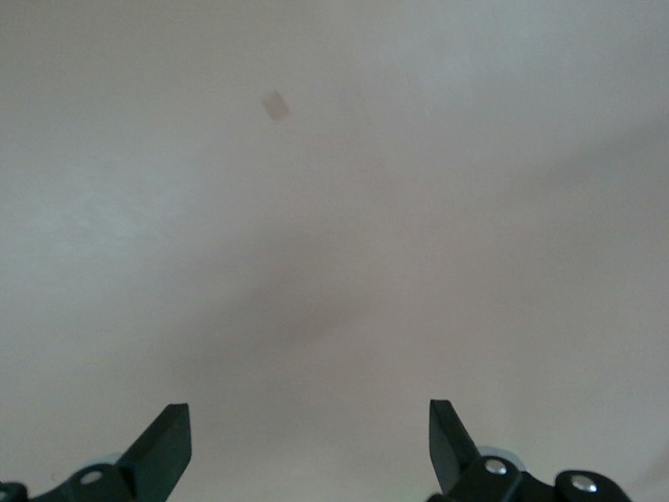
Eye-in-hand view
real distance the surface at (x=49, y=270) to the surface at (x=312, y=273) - 36.2 cm
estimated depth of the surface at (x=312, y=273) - 53.0 cm
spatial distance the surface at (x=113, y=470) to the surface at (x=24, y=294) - 59.6 cm
